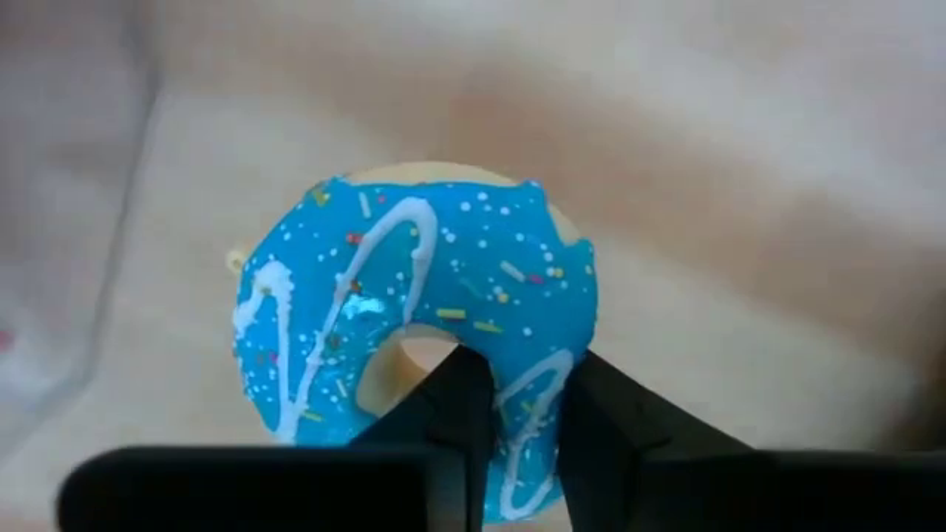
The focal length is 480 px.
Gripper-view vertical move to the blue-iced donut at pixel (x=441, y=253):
up
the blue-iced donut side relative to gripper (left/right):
left
